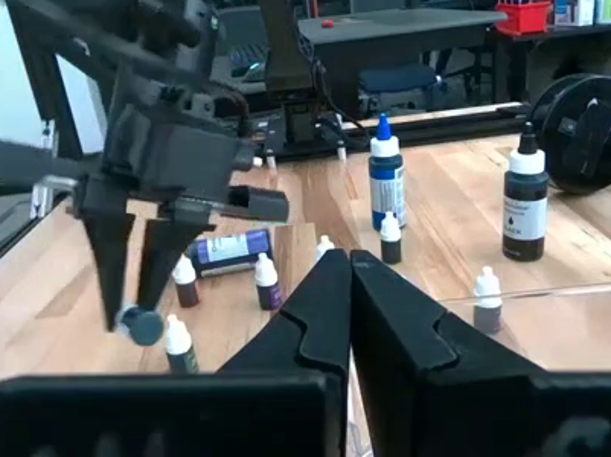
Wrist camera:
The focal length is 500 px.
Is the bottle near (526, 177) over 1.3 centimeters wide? yes
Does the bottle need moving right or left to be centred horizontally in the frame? left
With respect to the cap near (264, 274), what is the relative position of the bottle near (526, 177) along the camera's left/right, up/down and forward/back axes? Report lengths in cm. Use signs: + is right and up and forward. (+21.5, +7.9, +0.6)
